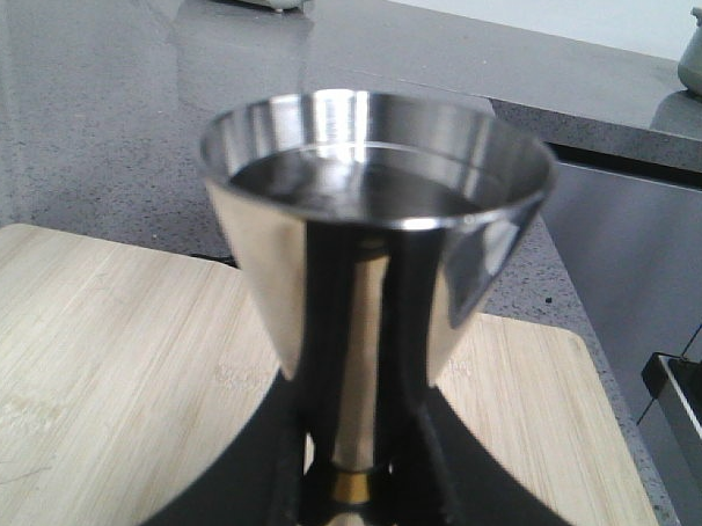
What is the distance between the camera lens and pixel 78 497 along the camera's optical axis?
0.17 metres

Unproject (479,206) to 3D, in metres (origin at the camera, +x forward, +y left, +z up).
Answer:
(0.092, -0.021, 0.009)

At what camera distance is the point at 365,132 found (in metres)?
0.10

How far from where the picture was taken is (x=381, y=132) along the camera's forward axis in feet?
0.33

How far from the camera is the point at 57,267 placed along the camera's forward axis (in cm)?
25.0

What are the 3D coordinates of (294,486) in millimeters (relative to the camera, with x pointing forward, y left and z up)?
(74, 7, -28)

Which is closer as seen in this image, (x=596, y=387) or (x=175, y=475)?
(x=175, y=475)

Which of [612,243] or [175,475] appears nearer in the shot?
[175,475]

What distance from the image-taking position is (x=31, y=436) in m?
0.18

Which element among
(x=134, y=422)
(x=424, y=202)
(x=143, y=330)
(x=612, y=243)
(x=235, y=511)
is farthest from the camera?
(x=612, y=243)

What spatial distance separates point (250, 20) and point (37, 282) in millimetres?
666

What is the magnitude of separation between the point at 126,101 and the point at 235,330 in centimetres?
31.0

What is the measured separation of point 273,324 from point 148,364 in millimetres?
156

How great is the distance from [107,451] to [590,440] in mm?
175

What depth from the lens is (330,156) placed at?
98 mm

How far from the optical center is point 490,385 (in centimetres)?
24.0

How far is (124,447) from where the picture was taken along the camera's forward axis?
7.29 inches

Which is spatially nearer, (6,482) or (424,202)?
(424,202)

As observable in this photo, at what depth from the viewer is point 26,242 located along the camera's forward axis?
0.853 feet

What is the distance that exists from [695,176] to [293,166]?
2.682ft

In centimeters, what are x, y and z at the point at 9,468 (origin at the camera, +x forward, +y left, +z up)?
(17.2, 10.0, -6.0)

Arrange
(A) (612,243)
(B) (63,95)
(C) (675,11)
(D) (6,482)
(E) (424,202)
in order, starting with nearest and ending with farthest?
(E) (424,202), (D) (6,482), (B) (63,95), (A) (612,243), (C) (675,11)

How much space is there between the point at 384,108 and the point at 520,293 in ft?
0.85
